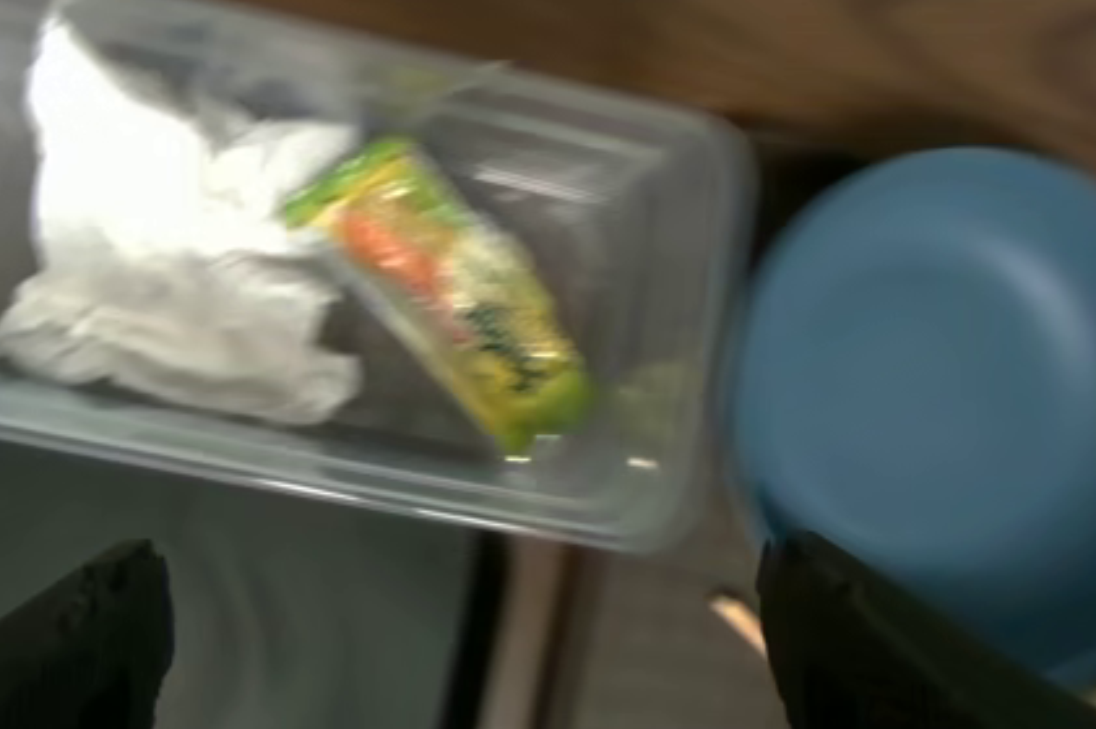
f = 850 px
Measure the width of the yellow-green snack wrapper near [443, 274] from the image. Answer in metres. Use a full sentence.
The yellow-green snack wrapper near [443, 274] has a width of 0.06 m.
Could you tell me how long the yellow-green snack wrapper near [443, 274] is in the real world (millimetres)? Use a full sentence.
End to end, the yellow-green snack wrapper near [443, 274] spans about 135 mm.
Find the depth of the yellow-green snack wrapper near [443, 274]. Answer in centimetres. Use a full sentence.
Relative to the camera, the yellow-green snack wrapper near [443, 274] sits at a depth of 33 cm.
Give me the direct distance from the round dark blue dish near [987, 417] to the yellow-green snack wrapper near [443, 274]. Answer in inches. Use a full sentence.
In the real scene, the round dark blue dish near [987, 417] and the yellow-green snack wrapper near [443, 274] are separated by 10 in, point to point.
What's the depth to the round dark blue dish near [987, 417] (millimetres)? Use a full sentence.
Looking through the camera, the round dark blue dish near [987, 417] is about 362 mm away.
